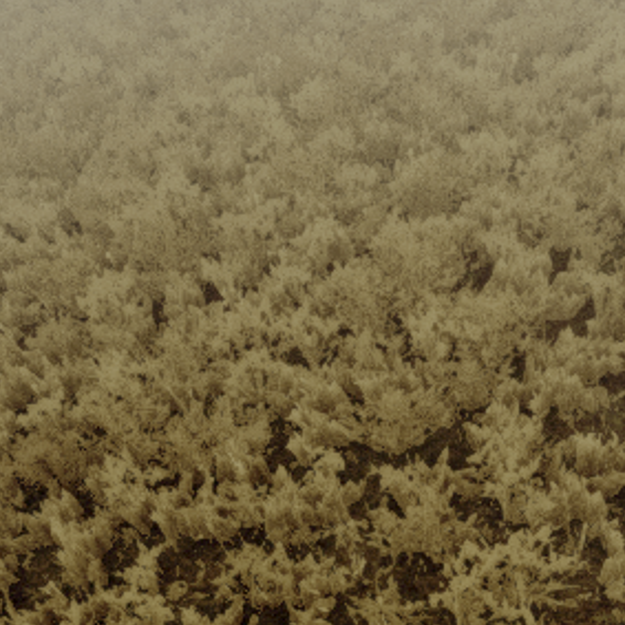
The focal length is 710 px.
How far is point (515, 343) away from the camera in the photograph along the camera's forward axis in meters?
5.72

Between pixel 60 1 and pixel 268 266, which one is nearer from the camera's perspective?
pixel 268 266

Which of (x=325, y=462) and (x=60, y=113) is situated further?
(x=60, y=113)

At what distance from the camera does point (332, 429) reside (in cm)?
523

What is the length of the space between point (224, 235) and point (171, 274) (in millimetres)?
875

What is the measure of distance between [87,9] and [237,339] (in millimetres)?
9268

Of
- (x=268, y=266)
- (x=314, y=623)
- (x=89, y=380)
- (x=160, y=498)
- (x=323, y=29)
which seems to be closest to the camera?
(x=314, y=623)

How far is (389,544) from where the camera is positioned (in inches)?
184

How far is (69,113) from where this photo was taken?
32.1 ft

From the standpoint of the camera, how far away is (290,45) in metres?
10.4

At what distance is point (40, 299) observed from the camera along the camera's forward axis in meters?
7.03

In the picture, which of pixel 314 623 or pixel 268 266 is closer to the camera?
pixel 314 623

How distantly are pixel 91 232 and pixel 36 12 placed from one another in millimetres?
8066

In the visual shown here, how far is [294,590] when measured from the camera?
4335 millimetres

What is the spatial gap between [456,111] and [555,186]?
5.88 ft

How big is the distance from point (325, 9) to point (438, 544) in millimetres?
9940

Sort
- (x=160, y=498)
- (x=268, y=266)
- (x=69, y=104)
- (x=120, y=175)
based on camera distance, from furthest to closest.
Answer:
(x=69, y=104)
(x=120, y=175)
(x=268, y=266)
(x=160, y=498)

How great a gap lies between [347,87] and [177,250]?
3.01 meters

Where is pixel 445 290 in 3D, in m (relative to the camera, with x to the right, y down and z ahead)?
(1.10, -0.13, 6.11)

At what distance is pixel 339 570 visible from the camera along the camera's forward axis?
175 inches

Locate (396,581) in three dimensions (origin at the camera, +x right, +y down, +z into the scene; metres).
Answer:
(0.53, 1.70, 4.20)

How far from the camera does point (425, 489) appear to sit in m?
4.53

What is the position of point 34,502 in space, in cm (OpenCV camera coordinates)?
(-226, 155, 546)
